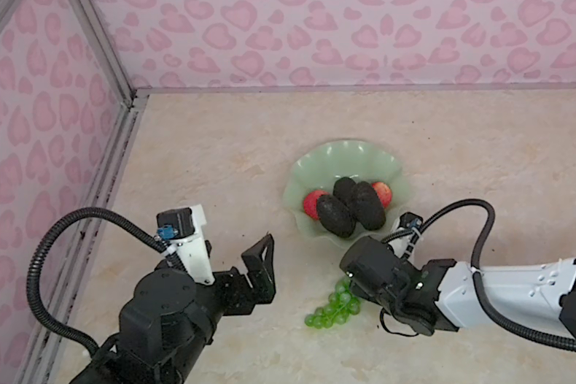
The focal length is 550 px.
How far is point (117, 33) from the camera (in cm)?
115.2
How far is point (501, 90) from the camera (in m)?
1.24
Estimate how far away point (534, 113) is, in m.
1.20
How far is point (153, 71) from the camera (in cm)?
123.6
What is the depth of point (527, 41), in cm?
117.4
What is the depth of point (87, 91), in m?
1.13
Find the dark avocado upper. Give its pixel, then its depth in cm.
(335, 218), 94.2 cm
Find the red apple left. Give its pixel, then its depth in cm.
(310, 200), 98.9 cm
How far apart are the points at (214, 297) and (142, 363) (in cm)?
11.4
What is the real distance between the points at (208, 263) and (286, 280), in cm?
34.8
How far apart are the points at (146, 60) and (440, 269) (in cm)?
85.2
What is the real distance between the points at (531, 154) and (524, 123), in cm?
9.2
